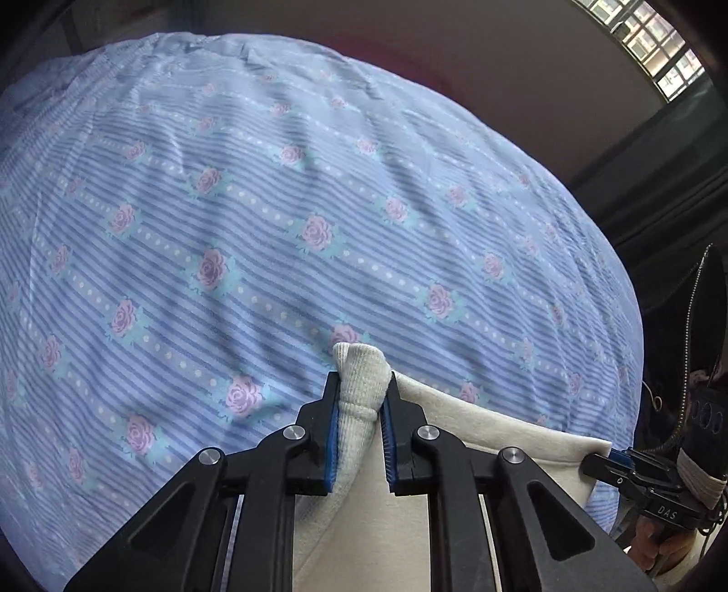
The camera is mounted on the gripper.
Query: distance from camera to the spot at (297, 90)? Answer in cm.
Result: 19.5 centimeters.
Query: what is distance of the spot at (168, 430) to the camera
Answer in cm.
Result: 10.3 centimeters.
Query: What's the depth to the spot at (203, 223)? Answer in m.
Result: 0.136 meters.
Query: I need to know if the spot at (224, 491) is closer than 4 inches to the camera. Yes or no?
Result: Yes.
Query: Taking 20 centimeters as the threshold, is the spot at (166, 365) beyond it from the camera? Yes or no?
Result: No.
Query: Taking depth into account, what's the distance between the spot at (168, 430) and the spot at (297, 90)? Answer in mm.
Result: 278 millimeters.
